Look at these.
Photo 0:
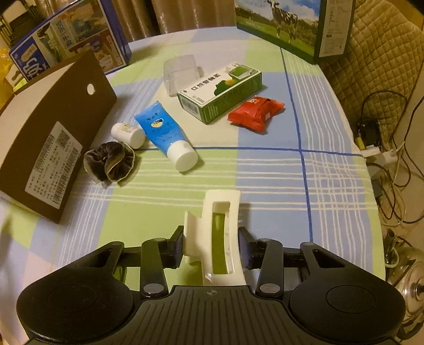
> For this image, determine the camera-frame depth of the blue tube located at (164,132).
9.3 inches
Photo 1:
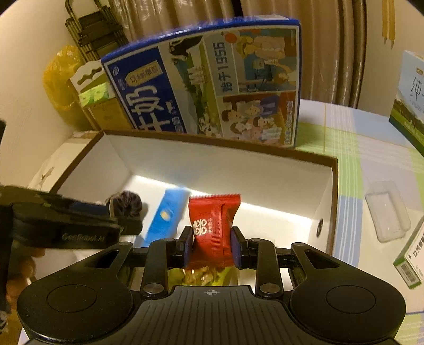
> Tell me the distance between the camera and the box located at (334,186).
5.8 inches
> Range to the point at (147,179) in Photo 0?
8.8 inches
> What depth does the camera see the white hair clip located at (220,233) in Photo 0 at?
5.4 inches
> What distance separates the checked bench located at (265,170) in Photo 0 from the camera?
8.2 inches
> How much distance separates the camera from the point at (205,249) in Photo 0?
5.1 inches
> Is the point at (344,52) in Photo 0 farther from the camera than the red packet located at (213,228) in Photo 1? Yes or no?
Yes
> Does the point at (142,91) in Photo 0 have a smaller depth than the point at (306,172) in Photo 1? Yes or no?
No
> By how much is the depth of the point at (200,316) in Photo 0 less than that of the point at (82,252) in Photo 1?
7.8 inches
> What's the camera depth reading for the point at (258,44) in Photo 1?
7.8 inches
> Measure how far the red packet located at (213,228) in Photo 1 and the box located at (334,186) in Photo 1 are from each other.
4.3 inches
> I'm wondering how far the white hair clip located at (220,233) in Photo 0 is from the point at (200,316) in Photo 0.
3.7 inches
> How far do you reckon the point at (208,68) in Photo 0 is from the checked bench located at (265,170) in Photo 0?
9.2 inches
